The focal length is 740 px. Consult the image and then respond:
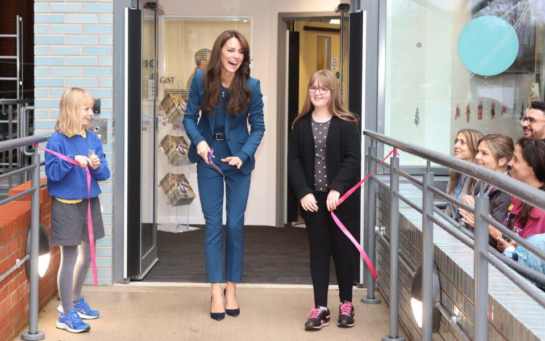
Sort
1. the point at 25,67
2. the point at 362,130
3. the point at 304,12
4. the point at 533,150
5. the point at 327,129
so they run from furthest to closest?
the point at 25,67 > the point at 304,12 > the point at 362,130 > the point at 327,129 > the point at 533,150

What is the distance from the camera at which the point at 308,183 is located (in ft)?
12.9

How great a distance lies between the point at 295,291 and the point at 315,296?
78 centimetres

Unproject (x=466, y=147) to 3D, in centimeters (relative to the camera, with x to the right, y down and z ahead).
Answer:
(114, -14, 436)

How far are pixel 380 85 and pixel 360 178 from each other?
63 cm

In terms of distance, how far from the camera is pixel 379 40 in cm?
484

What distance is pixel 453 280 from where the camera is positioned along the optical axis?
3.09 meters

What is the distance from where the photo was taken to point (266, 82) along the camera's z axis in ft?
23.7

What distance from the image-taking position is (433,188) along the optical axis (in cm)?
310

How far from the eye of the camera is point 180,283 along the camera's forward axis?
489 cm

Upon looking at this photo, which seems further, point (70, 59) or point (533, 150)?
point (70, 59)

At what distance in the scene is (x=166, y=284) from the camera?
4.87m

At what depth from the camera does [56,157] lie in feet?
12.0

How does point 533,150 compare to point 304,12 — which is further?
point 304,12

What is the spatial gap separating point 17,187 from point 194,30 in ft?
10.6

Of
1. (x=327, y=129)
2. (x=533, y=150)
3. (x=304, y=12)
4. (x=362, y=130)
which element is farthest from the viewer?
(x=304, y=12)

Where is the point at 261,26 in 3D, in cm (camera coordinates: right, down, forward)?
(-11, -139, 716)

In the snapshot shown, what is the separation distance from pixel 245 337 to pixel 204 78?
1.41 metres

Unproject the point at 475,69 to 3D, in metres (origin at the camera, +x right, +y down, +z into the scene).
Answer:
(1.46, -0.73, 5.30)

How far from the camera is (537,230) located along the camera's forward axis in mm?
3234

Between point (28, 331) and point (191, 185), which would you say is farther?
point (191, 185)

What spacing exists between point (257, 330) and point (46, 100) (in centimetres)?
205

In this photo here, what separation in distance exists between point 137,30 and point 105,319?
1.82 m
